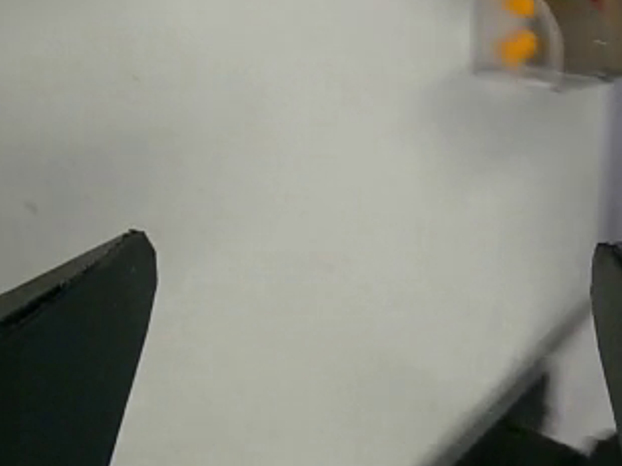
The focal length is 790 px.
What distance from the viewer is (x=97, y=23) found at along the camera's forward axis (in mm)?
306

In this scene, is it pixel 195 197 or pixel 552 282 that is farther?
pixel 552 282

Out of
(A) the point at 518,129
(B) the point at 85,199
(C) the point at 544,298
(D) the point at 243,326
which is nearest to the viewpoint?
(B) the point at 85,199

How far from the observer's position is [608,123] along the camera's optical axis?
643 mm

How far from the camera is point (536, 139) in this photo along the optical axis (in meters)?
0.559

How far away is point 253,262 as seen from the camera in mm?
385

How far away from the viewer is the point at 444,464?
538 mm

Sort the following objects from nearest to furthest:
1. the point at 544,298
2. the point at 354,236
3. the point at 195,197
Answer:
the point at 195,197, the point at 354,236, the point at 544,298

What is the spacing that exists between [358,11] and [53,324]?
1.061 feet

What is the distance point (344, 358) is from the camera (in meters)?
0.444

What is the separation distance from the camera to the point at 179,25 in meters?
0.331

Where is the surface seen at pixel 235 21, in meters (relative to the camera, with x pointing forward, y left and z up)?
(0.351, 0.033, 0.095)

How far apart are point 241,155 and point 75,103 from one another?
0.085 metres

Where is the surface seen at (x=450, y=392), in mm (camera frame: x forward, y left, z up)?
(530, -94, -106)

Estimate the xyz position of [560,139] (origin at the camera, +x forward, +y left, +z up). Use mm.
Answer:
(585, -192, 72)

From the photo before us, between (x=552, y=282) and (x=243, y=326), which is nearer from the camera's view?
(x=243, y=326)

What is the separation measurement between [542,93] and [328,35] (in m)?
0.231

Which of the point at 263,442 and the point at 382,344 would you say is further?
the point at 382,344

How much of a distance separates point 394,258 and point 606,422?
398 millimetres

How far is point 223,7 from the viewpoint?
34.5 centimetres

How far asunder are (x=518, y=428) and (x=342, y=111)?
314 mm

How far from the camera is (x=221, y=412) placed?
15.26 inches

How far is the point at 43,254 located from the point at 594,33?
0.455m
